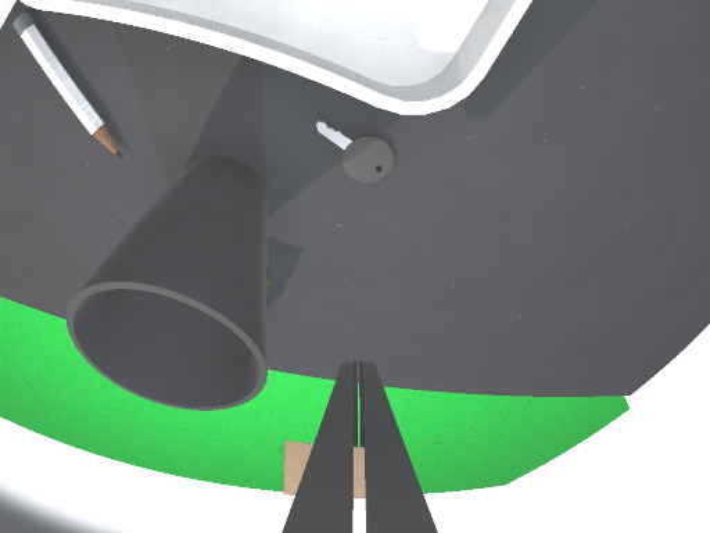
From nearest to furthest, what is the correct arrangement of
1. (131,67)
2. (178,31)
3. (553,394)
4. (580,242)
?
(178,31) < (131,67) < (580,242) < (553,394)

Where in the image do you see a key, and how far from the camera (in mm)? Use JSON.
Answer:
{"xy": [361, 154], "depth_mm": 185}

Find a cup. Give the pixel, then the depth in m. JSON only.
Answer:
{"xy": [196, 268], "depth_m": 0.106}

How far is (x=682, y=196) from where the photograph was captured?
215 mm

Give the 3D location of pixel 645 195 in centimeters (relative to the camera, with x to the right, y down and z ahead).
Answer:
(22.6, -5.6, 21.3)

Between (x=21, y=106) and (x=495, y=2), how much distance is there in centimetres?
26.8

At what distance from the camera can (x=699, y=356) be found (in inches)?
15.02

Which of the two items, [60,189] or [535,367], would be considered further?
[535,367]

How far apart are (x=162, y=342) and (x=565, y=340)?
362 millimetres

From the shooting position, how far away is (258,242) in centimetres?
15.2

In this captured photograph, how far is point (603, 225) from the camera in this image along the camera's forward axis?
23.2 centimetres

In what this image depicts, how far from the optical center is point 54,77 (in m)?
0.125

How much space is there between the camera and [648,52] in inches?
5.59

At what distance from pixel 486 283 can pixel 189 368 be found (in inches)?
8.33

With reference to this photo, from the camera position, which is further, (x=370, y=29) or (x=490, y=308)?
(x=490, y=308)

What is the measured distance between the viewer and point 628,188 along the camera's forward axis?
20.9 centimetres

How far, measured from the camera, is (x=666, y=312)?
328 millimetres

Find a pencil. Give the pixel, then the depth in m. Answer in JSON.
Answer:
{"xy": [63, 81], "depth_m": 0.129}

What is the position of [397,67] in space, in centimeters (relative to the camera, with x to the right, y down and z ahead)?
(2.0, -9.6, 15.5)

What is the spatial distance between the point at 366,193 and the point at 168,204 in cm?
11.2
